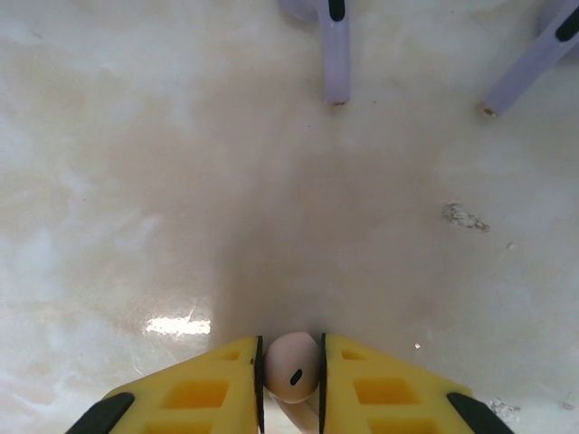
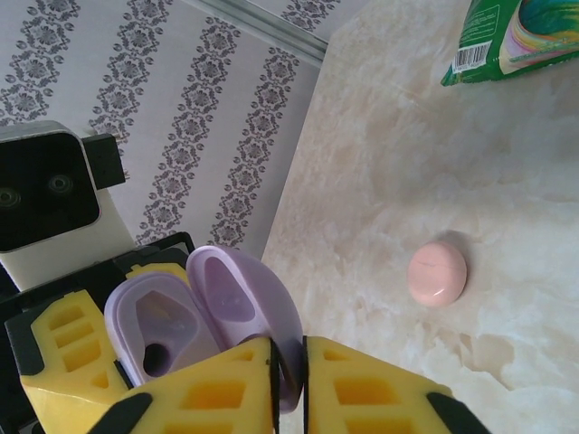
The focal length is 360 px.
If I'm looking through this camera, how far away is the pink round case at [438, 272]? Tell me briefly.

25.3 cm.

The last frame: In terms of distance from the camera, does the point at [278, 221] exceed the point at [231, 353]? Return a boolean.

True

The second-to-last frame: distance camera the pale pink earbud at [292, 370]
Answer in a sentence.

The camera is 8.7 cm from the pale pink earbud at [292, 370].

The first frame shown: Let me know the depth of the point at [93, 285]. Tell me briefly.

Approximately 9.5 cm.

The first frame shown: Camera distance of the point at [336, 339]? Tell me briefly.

Estimated at 8.7 cm.

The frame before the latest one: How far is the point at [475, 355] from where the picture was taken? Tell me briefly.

Looks like 9.1 cm.

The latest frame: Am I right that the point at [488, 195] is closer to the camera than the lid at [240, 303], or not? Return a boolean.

False

